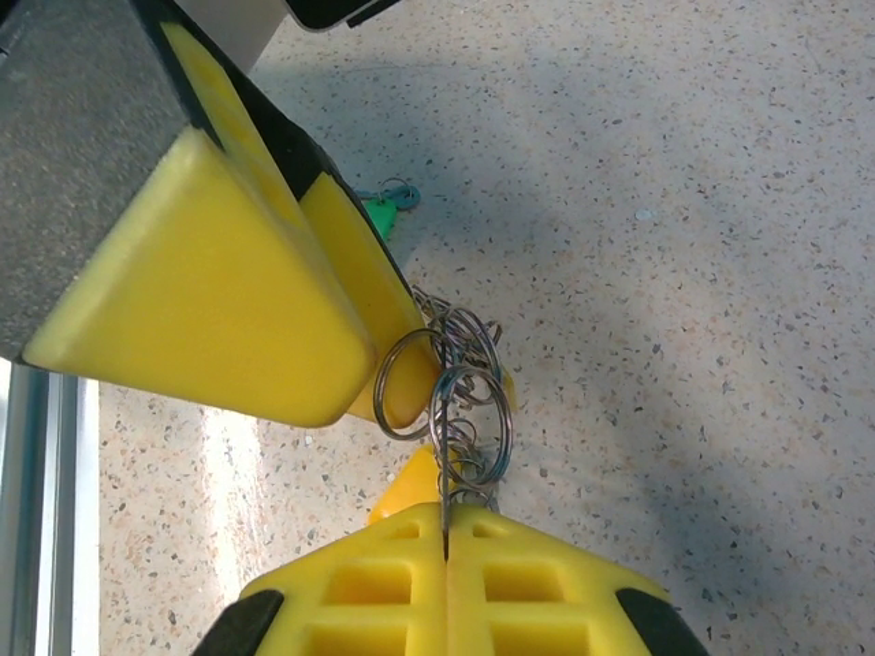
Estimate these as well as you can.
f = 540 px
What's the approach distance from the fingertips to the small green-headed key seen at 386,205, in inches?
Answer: 8 inches.
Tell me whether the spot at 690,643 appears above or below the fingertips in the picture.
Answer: Below.
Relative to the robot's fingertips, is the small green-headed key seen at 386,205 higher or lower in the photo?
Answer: Higher.
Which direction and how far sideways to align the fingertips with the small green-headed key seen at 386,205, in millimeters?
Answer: 30 millimeters left.
